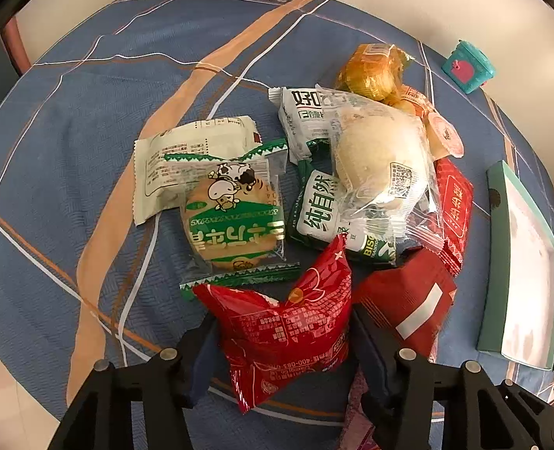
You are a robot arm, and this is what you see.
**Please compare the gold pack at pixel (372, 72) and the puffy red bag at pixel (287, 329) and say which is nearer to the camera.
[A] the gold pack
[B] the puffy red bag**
B

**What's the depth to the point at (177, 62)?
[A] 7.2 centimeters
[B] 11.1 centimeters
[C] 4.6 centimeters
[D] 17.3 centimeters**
D

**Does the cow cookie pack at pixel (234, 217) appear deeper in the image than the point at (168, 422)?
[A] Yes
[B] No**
A

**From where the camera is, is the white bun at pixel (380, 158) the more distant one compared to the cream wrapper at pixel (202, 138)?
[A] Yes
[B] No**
B

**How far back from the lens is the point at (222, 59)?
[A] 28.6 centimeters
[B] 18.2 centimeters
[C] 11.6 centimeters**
B

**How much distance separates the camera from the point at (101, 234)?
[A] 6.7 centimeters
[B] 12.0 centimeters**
B

